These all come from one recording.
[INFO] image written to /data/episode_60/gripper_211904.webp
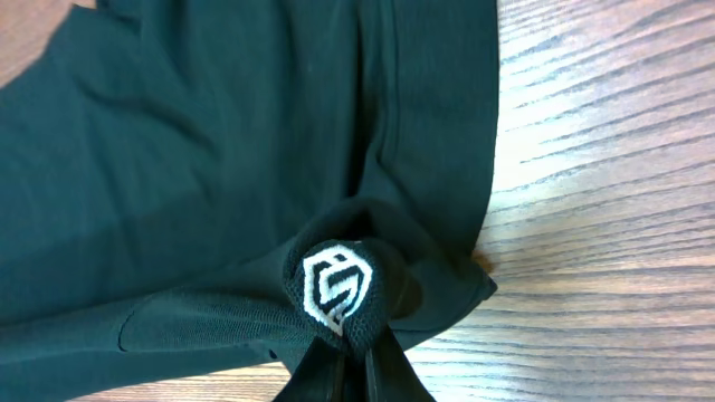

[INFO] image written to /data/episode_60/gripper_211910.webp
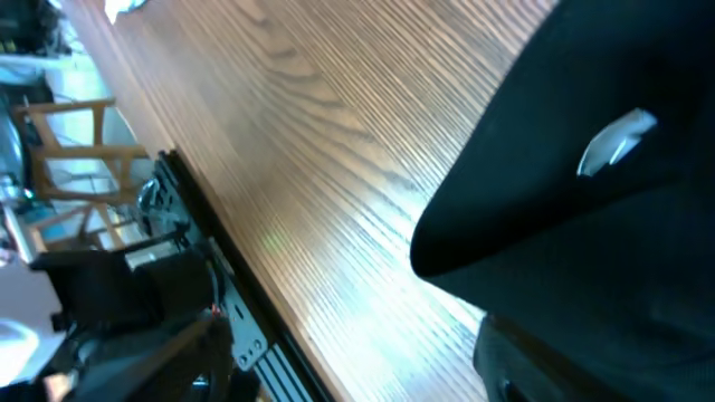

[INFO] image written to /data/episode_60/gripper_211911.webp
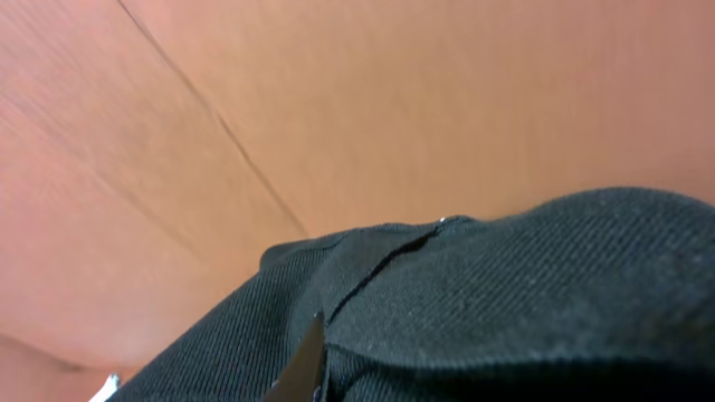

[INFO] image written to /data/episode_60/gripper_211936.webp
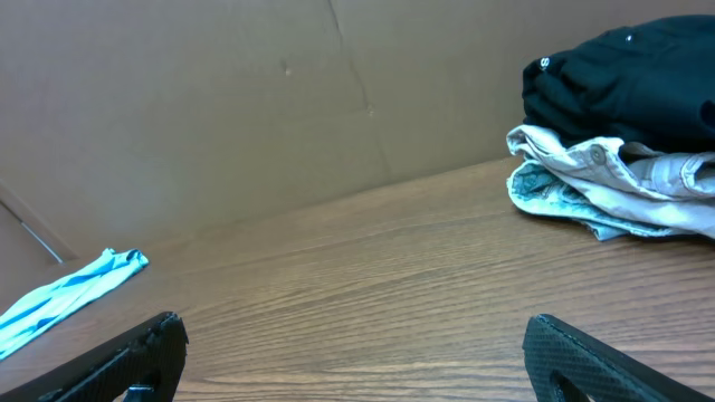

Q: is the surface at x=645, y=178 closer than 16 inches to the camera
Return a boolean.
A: True
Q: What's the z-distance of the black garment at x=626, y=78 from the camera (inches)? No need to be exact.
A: Around 12 inches.
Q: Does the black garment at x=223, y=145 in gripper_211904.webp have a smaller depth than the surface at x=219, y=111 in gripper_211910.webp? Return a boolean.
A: True
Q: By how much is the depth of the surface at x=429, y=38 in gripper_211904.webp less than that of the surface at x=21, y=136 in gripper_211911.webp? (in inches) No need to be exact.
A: 5 inches.
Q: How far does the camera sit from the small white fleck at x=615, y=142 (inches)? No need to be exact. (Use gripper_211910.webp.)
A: Around 6 inches.
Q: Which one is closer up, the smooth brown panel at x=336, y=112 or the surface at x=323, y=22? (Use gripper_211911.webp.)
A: The surface at x=323, y=22.
